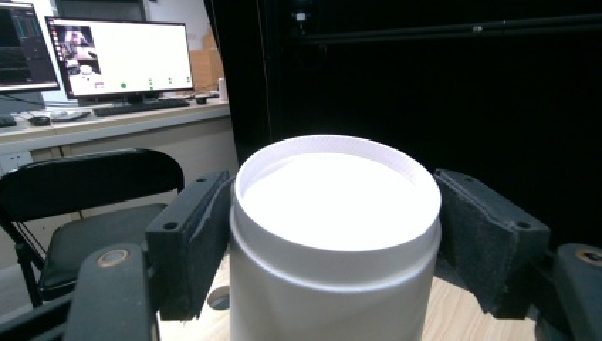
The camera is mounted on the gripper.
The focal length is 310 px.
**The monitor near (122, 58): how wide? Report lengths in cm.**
35.7 cm

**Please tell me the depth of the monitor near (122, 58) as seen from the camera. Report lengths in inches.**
60.8 in

